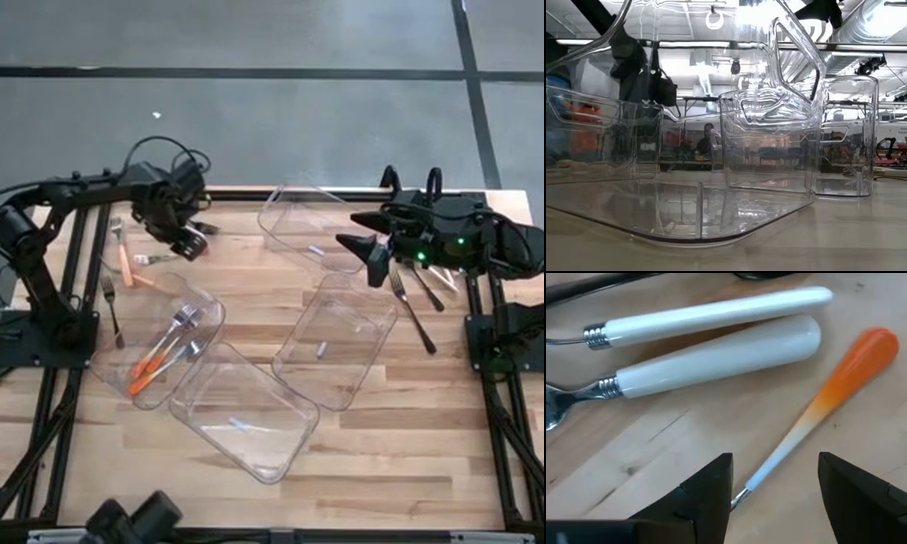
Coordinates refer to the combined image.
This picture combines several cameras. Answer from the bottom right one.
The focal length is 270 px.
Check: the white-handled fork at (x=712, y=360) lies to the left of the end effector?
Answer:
Yes
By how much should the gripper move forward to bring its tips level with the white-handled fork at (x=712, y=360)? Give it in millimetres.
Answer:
13 mm
